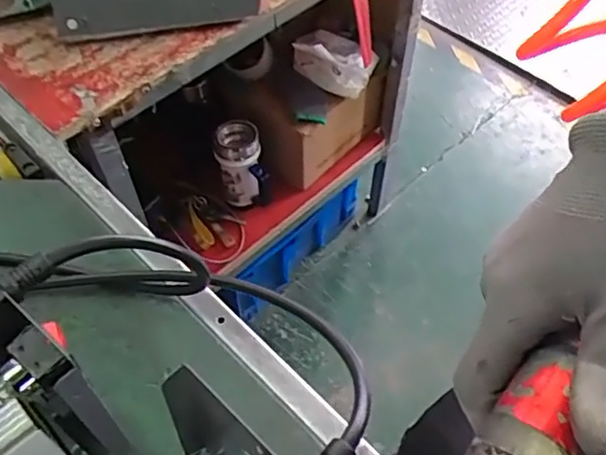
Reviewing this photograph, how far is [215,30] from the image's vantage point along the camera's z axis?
728 millimetres

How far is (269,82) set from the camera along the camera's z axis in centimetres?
118.0

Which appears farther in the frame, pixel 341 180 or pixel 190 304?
pixel 341 180

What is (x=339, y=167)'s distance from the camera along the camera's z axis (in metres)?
1.211

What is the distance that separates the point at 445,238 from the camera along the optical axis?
1.470 meters

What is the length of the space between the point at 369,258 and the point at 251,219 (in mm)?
374

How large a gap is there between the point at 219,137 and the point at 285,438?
0.711 meters

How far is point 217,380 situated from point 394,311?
90.2 cm

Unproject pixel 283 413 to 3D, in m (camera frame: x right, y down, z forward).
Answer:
(-0.014, 0.135, 0.457)

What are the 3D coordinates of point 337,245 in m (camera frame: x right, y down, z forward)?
(0.080, 0.042, 1.434)

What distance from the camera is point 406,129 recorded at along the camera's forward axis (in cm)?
157.6

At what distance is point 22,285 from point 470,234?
1264 millimetres

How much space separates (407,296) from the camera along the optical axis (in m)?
1.363

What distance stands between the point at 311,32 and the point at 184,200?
14.92 inches

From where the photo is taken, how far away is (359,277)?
1.402m

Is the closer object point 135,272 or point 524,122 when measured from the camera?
point 135,272

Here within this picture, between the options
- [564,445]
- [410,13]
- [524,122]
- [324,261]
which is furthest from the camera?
[524,122]

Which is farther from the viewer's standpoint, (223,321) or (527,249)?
(223,321)

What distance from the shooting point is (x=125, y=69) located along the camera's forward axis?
700 mm

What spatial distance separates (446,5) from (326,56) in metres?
1.096

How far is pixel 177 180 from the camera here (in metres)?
1.145

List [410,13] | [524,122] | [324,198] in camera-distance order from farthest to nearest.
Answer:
1. [524,122]
2. [324,198]
3. [410,13]

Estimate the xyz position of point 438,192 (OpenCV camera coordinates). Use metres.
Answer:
(0.335, -0.086, 1.552)
